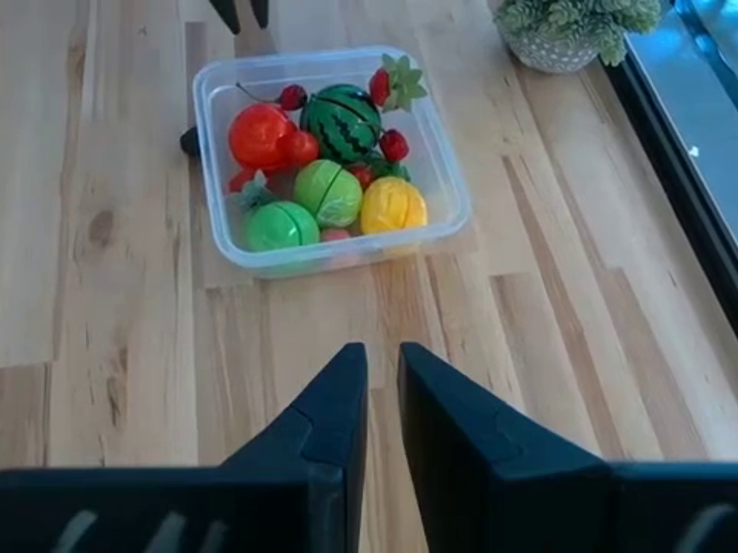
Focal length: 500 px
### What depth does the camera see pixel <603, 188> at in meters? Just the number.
0.475

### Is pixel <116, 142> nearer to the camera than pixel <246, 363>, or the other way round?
pixel <246, 363>

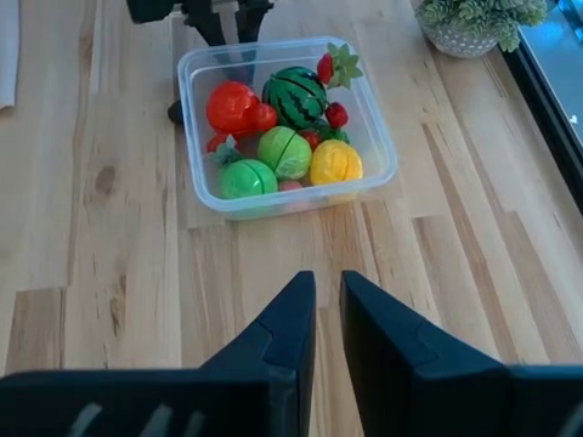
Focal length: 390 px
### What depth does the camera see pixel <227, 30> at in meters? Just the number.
0.394

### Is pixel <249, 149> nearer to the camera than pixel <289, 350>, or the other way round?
pixel <289, 350>

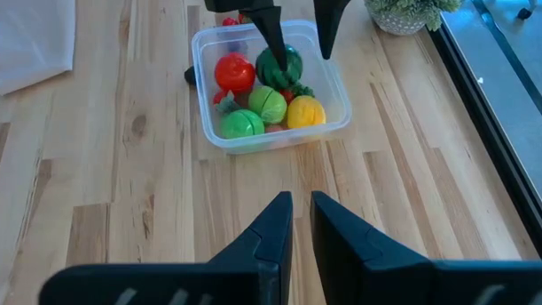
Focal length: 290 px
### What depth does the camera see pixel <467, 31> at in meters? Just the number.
2.071

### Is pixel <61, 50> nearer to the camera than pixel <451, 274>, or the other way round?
pixel <451, 274>

